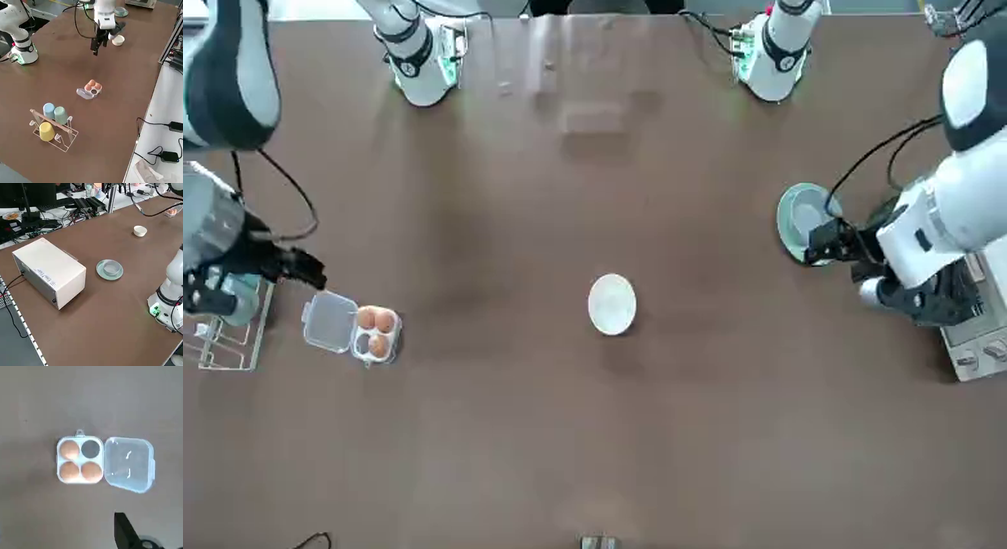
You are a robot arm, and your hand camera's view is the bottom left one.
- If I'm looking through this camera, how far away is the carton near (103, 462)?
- Somewhere near 43.4 cm.
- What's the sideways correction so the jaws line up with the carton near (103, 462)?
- Around 8.5 cm right.
